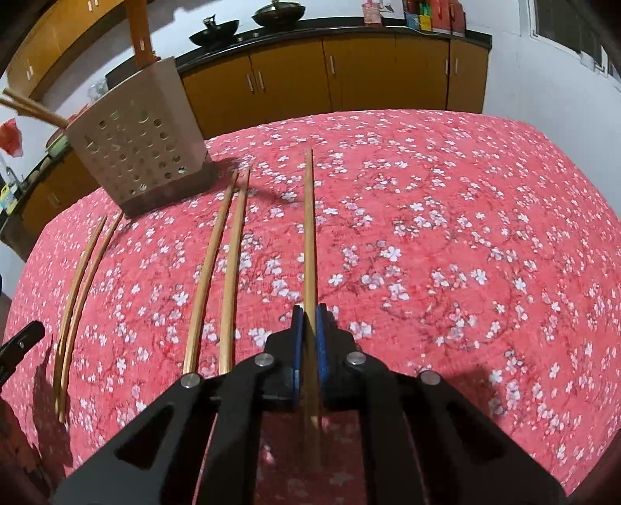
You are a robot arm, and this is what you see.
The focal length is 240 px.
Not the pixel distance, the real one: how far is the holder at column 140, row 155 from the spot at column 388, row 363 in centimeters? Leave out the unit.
26.7
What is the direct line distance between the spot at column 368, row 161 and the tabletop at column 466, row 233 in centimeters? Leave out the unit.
11.8
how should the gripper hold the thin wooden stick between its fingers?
grip it gently but firmly so it doesn't roll, slip or snap.
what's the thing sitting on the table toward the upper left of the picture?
it's a light-coloured utensil holder with small holes in its side.
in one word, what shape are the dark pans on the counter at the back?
round
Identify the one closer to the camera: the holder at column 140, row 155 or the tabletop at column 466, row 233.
tabletop
